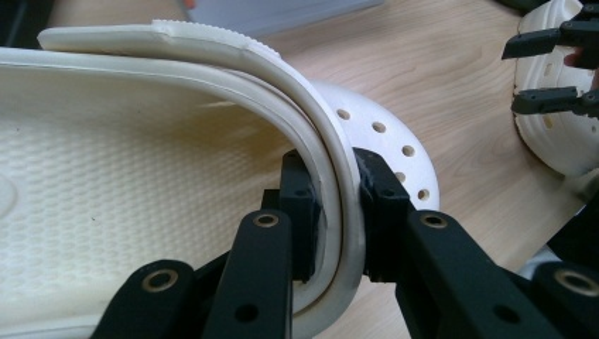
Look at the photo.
depth of point <464, 165> relative to point <325, 246>, how much more
Measure in inches. No need to be exact.
about 10 inches
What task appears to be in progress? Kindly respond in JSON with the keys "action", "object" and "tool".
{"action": "gripping", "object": "white clog", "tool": "black two-jawed gripper"}
Point <533, 69> or point <321, 283>: which one is nearer the camera?
point <321, 283>
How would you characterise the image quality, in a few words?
Slightly soft, with dim, uneven lighting.
In terms of depth, which comes first from the camera: point <524, 165> or the clog near <143, 175>?
the clog near <143, 175>
Measure the straight-line distance from point <325, 246> to the clog near <143, 175>. Measure in inches. No need to be exact.
about 3 inches
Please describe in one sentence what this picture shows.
A black two-jawed gripper holds the heel end of a white clog with a textured insole above a light wooden surface, while another perforated white clog appears at the right beside a second black gripper.
